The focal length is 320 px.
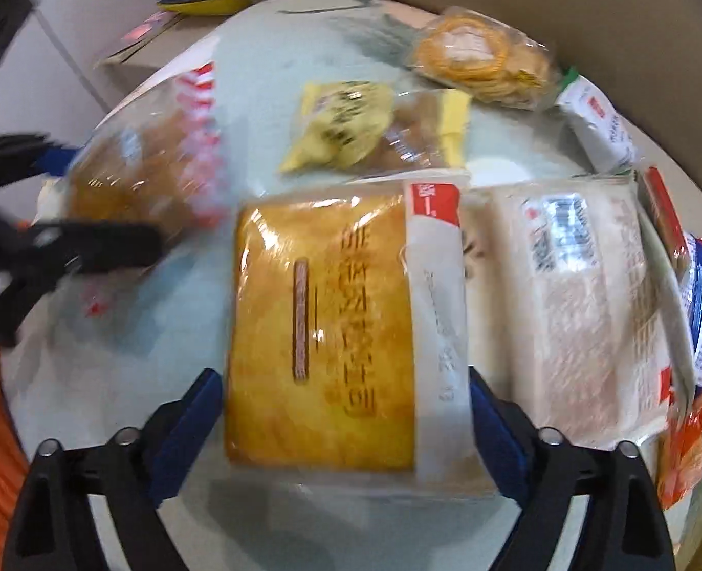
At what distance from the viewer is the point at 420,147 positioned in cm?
14.3

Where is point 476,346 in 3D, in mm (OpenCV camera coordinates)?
(54, 26, 128)

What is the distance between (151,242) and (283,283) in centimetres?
5.4

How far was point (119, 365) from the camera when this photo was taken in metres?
0.133

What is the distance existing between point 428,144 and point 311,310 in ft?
0.330

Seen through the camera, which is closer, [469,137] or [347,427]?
[347,427]

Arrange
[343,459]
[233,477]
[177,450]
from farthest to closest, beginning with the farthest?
[233,477], [343,459], [177,450]

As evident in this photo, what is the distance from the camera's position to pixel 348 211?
0.117 meters

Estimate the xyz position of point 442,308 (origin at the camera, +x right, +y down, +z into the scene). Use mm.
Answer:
(30, 8, 101)

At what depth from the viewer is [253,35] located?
0.211 meters

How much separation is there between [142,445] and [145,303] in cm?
10.4

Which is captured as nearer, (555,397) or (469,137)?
(555,397)

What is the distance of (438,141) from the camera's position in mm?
144

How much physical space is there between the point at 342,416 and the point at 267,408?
2.7 cm

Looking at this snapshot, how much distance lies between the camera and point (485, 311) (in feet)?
0.430

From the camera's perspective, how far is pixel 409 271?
10.6cm

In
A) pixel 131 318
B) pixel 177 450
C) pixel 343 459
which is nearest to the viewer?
pixel 177 450

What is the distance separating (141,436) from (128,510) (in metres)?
0.027

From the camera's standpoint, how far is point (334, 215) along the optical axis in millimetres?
118

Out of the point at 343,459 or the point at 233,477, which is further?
the point at 233,477

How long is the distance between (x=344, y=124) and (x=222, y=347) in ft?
0.397

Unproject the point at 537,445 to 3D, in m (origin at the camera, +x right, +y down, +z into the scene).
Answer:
(0.049, 0.041, 0.064)

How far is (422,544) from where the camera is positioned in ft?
0.336
